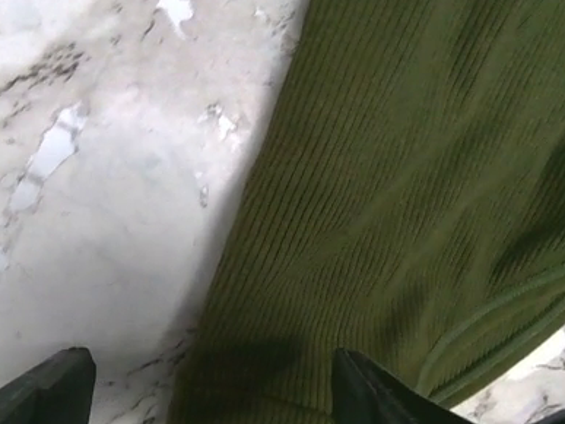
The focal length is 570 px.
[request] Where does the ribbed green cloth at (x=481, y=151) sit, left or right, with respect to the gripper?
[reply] right
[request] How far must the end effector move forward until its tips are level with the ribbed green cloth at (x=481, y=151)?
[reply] about 5.0 cm
